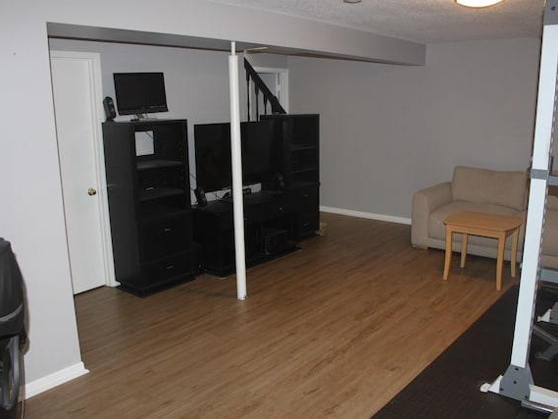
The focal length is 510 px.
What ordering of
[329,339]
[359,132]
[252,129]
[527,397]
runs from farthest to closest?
[359,132], [252,129], [329,339], [527,397]

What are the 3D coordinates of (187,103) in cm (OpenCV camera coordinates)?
(-93, -108, 517)

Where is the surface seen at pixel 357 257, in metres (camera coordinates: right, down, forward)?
(0.84, 0.51, 5.39)

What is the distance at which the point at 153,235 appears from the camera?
447 centimetres

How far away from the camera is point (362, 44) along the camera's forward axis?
16.0 ft

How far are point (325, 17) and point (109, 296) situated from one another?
2999 millimetres

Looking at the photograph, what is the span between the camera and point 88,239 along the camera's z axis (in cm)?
462

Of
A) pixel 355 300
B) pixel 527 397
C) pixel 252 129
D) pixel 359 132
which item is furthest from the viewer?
pixel 359 132

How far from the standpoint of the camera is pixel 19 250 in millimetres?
2848

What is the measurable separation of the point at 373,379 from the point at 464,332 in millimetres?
840

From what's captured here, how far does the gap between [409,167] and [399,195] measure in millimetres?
406

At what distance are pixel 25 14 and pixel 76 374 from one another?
6.90 feet

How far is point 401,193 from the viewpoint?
6740mm

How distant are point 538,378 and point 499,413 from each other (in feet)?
1.50

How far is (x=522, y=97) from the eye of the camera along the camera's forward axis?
567cm

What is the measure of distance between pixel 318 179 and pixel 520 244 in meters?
2.36

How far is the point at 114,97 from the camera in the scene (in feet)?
14.9

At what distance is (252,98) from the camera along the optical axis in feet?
19.9

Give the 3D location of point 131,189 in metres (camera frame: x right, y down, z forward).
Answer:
(-1.24, -0.17, 4.30)

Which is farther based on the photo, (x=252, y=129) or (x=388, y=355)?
(x=252, y=129)

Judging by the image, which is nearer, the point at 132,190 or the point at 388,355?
the point at 388,355

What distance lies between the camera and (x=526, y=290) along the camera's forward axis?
239 cm

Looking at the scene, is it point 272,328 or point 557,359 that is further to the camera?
point 272,328
